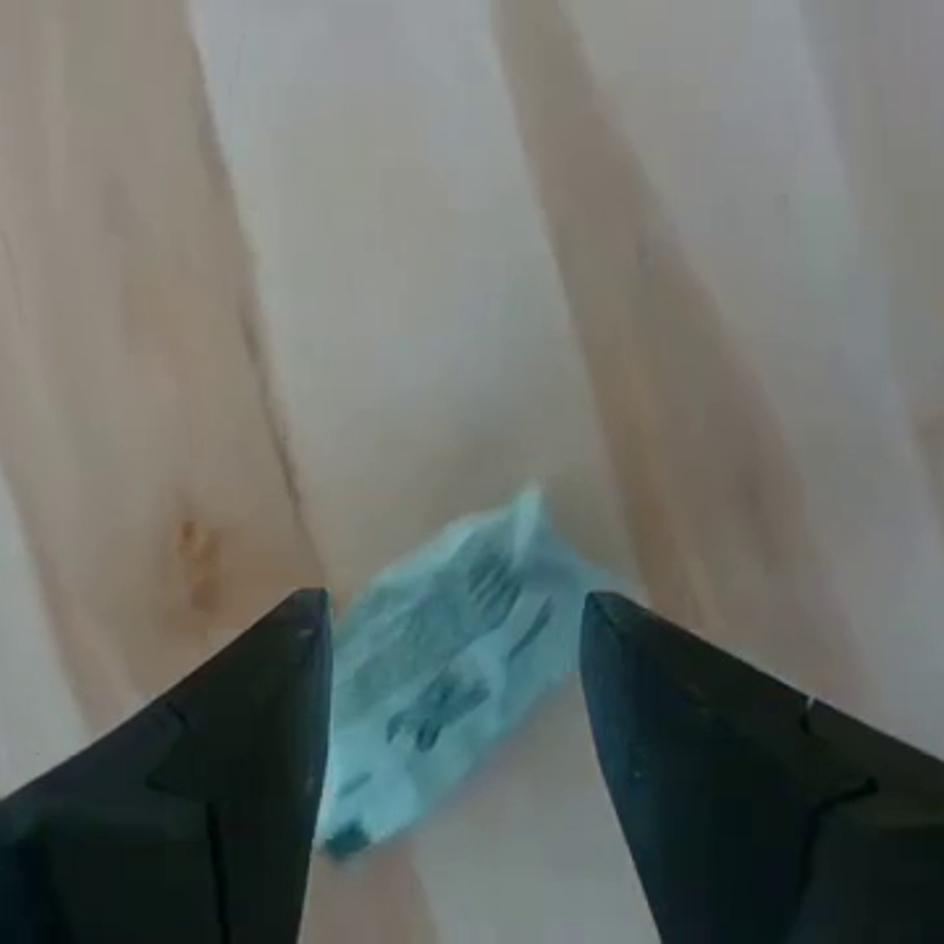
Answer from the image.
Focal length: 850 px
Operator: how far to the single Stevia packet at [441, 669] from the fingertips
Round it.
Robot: about 1 centimeter
